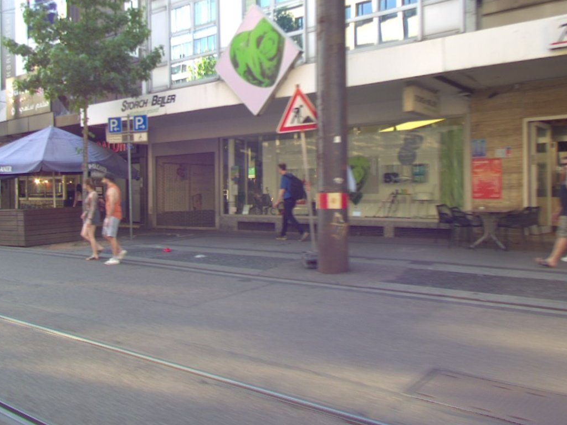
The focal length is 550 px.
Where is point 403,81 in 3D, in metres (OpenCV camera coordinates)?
(2.27, -2.43, 10.73)

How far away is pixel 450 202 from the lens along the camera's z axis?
45.2 ft

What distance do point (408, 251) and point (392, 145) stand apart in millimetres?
4034

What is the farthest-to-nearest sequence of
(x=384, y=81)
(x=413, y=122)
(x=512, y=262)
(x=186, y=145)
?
1. (x=186, y=145)
2. (x=413, y=122)
3. (x=384, y=81)
4. (x=512, y=262)

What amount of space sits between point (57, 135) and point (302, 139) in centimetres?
746

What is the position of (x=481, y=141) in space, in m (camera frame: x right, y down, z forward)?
(4.20, -1.50, 12.33)

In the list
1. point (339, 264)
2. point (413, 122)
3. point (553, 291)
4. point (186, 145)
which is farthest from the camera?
point (186, 145)

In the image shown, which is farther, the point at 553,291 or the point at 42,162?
the point at 42,162

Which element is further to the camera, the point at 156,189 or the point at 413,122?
the point at 156,189

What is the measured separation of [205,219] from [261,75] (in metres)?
6.40

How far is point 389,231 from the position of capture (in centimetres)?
1388

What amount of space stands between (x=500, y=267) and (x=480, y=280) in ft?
3.99

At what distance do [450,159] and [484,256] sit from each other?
369 centimetres

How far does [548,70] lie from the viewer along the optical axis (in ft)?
35.1

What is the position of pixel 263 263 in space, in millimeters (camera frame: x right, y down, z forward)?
(-406, 945, 10697)

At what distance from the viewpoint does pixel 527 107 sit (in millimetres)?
11782

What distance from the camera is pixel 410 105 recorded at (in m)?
11.2

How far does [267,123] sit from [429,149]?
14.9 feet

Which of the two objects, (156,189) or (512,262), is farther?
(156,189)

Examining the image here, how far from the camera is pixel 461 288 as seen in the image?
25.9ft

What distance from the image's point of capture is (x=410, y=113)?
529 inches

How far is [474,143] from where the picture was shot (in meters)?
12.5

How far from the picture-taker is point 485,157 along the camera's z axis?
1229 centimetres
